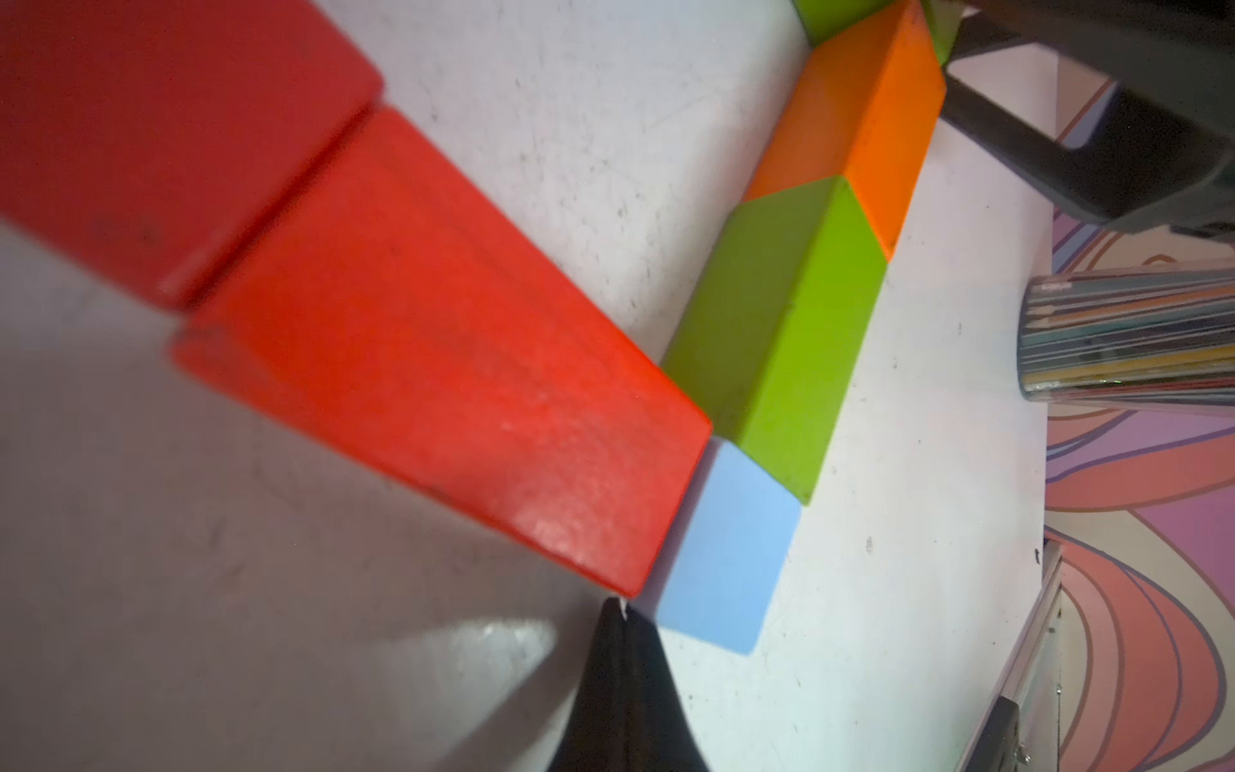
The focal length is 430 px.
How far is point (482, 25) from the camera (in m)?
0.067
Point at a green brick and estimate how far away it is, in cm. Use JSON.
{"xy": [782, 335], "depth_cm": 8.4}
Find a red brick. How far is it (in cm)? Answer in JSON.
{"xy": [435, 374], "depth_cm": 4.8}
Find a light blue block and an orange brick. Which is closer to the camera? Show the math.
Light blue block: pixel (725, 555), depth ≈ 7.7 cm
Orange brick: pixel (862, 121), depth ≈ 9.8 cm
Compare the depths: 7.7 < 9.8
Answer: light blue block
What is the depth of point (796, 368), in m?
0.087
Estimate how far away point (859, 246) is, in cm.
9.9
